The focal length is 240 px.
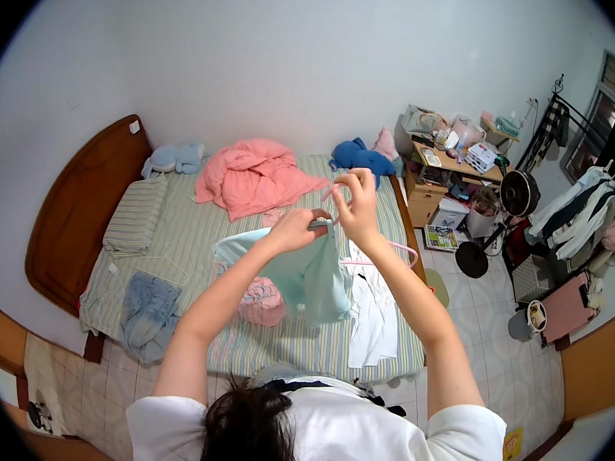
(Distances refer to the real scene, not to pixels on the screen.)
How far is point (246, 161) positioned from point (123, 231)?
1026 mm

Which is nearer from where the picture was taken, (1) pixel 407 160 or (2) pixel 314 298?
(2) pixel 314 298

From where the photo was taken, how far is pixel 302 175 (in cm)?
159.1

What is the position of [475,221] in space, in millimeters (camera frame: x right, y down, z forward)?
(1317, -68, 1527)

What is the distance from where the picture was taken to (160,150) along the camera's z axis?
1.642m

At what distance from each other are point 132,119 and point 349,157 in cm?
177.6

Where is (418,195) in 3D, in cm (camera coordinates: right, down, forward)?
(80.0, -25.5, 157.6)

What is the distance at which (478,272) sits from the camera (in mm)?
1618

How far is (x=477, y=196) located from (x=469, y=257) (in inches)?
20.80

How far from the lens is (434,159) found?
4.077 ft

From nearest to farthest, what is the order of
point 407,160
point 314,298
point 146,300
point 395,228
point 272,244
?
point 272,244
point 314,298
point 146,300
point 395,228
point 407,160

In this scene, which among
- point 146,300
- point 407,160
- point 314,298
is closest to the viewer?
point 314,298

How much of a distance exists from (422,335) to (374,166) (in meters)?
1.429

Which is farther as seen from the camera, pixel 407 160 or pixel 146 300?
pixel 407 160

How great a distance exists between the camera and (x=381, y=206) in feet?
4.997

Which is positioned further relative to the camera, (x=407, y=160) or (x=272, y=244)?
(x=407, y=160)

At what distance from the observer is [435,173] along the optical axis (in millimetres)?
1535

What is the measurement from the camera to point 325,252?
1.542ft

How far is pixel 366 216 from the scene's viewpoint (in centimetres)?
35.8

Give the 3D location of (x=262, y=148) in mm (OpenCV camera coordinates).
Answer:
(-308, -556, 1519)

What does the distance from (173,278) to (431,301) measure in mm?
1257

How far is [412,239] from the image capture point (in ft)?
4.266

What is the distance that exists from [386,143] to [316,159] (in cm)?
55.0
